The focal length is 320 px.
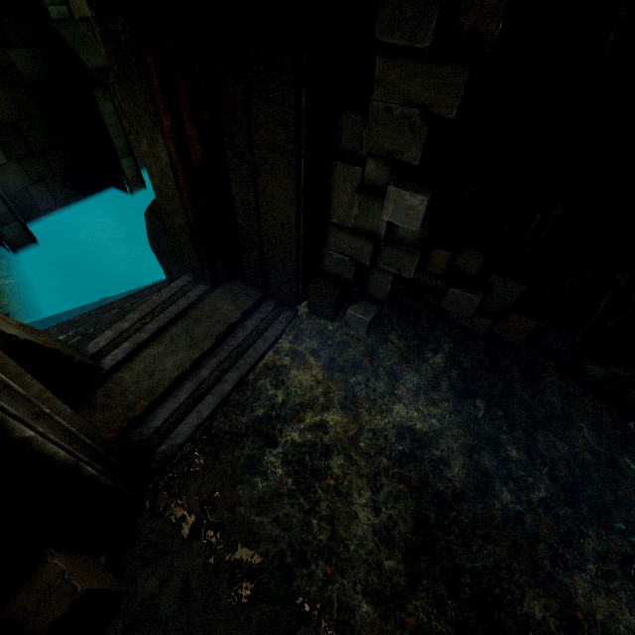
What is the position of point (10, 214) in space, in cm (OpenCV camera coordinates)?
(-693, -232, 716)

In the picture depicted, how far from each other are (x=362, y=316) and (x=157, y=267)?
21.7 feet

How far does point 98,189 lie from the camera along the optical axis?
9438mm

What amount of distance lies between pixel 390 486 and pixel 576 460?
6.75 feet

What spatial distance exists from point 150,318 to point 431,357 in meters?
3.57

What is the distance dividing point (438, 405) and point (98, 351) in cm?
397

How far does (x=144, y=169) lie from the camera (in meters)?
10.6

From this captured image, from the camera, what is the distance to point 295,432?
322cm

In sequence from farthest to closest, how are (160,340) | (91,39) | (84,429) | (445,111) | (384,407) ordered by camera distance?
(91,39) > (160,340) > (384,407) > (445,111) > (84,429)

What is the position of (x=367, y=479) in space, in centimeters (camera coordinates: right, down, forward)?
(47, 151, 296)

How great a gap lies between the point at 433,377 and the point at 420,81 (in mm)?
2895

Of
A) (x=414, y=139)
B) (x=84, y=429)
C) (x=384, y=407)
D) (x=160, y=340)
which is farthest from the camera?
(x=160, y=340)

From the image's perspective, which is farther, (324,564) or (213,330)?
(213,330)

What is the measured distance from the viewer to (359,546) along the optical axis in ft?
8.57

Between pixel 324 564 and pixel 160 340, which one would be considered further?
pixel 160 340

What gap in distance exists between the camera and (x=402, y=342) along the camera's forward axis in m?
3.92

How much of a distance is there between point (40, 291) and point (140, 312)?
15.6ft

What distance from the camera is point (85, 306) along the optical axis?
256 inches

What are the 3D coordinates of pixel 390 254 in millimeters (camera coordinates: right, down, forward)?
(764, -660, 3326)

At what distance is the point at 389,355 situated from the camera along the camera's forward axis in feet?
12.6

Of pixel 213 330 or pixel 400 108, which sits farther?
pixel 213 330

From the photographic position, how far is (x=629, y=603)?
2.53 meters

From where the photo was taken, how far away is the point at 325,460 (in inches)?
120
